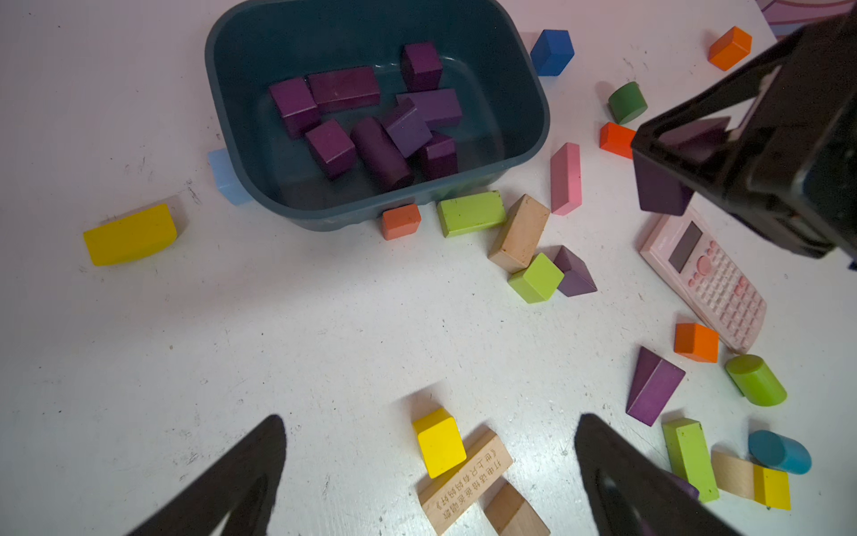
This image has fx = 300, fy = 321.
Sliding the camera sideways to centre the pink calculator, which way should it move, left or right? Right.
If a box is put right beside the pink calculator on its right-hand side in the picture, is it horizontally closer to the lime cube seen at (535, 278) than the pink calculator is? No.
